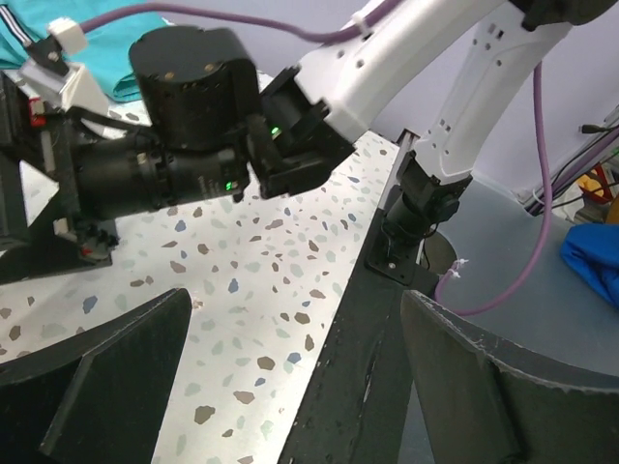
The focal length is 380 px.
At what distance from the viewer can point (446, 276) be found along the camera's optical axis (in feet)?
1.82

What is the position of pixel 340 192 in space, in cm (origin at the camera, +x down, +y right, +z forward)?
(-6.8, 4.1, 60.7)

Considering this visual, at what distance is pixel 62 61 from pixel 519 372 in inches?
13.28

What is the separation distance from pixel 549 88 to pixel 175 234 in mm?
652

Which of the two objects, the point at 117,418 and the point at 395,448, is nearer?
the point at 117,418

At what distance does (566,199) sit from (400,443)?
64.1 centimetres

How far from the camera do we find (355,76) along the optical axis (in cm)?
26.1

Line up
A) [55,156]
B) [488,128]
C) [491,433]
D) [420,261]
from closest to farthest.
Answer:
1. [491,433]
2. [55,156]
3. [488,128]
4. [420,261]

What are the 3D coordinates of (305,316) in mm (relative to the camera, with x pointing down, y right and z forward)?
(97, -12, 447)

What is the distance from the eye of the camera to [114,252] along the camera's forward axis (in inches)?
16.25

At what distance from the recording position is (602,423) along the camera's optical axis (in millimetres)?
50

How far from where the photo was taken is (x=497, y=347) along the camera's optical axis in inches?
3.43

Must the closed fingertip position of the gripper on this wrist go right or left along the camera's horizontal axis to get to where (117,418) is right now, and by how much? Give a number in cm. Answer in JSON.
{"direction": "left", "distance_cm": 4.1}

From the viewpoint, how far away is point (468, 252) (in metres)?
0.61

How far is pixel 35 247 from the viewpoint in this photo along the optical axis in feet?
0.99

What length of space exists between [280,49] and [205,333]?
1.992 ft

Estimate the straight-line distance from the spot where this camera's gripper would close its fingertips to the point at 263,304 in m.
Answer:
0.30

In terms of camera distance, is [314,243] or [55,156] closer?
[55,156]

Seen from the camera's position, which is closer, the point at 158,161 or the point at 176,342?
the point at 176,342

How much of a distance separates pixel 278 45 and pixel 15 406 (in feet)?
2.66

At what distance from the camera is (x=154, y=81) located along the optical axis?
202 millimetres

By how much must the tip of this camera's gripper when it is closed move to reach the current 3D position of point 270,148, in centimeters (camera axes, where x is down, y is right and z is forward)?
(-8.6, -2.4, 11.9)

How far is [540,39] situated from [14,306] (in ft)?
1.72

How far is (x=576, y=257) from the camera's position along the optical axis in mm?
681

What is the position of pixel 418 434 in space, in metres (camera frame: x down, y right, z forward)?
(0.215, 0.110, 0.402)

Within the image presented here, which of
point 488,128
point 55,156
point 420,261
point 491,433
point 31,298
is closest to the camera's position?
point 491,433

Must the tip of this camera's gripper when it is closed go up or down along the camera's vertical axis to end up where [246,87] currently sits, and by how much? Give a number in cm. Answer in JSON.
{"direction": "up", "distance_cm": 11.6}
